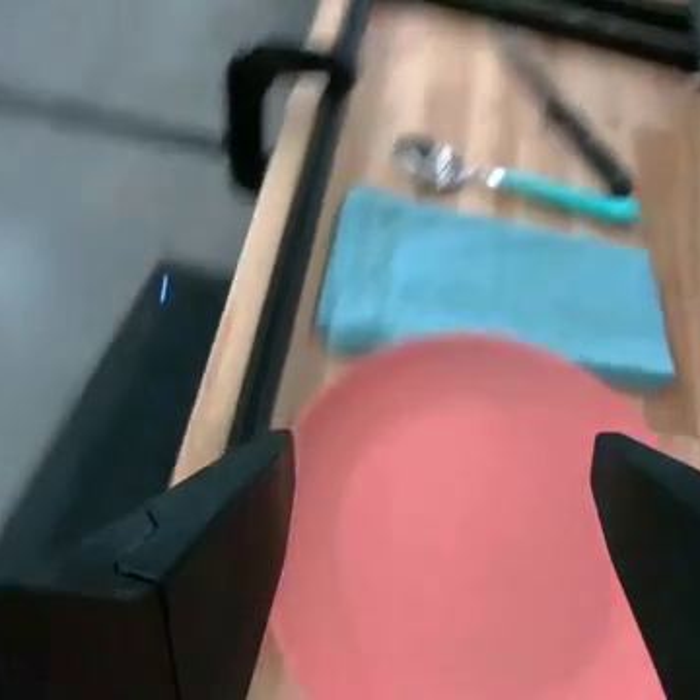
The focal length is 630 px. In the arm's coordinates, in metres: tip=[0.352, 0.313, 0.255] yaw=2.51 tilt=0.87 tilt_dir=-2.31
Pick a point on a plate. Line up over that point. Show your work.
Plate: pixel (450, 508)
Spot straight below the gripper: (363, 627)
Offset right in the picture ≈ 0.049 m
Offset up in the picture ≈ 0.064 m
Picture right, in the arm's axes = (cos(yaw), sin(yaw)) = (cos(2.51), sin(2.51)) = (-0.807, 0.590)
Picture up, in the arm's axes = (-sin(yaw), cos(yaw)) = (-0.590, -0.807)
Move = offset right × picture right + offset up × picture up = 0.049 × (-0.807, 0.590) + 0.064 × (-0.590, -0.807) = (-0.077, -0.023) m
Goal = tip + move = (0.352, 0.313) + (-0.077, -0.023) = (0.275, 0.290) m
Distance to move = √((-0.077)² + (-0.023)²) = 0.080 m
Lined up before the move (within 0.02 m)? 0.080 ≥ 0.02, so no
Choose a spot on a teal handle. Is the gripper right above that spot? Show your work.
Teal handle: pixel (527, 179)
Spot straight below the gripper: (363, 627)
Offset right in the picture ≈ 0.118 m
Offset up in the picture ≈ 0.314 m
Picture right, in the arm's axes = (cos(yaw), sin(yaw)) = (cos(2.51), sin(2.51)) = (-0.807, 0.590)
Picture up, in the arm's axes = (-sin(yaw), cos(yaw)) = (-0.590, -0.807)
Move = offset right × picture right + offset up × picture up = 0.118 × (-0.807, 0.590) + 0.314 × (-0.590, -0.807) = (-0.280, -0.184) m
Goal = tip + move = (0.352, 0.313) + (-0.280, -0.184) = (0.072, 0.129) m
Distance to move = √((-0.280)² + (-0.184)²) = 0.335 m
Lined up (within 0.02 m)? 0.335 ≥ 0.02, so no
